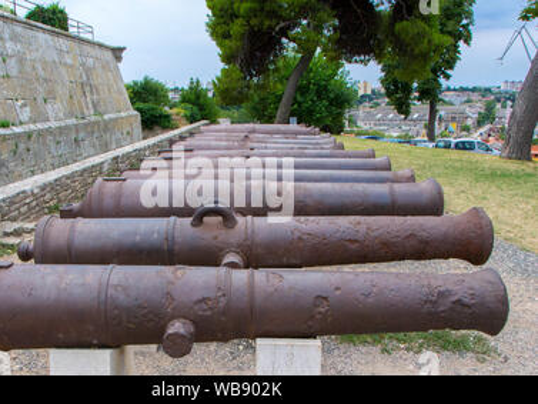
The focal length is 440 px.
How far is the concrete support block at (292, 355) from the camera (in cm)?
229.9
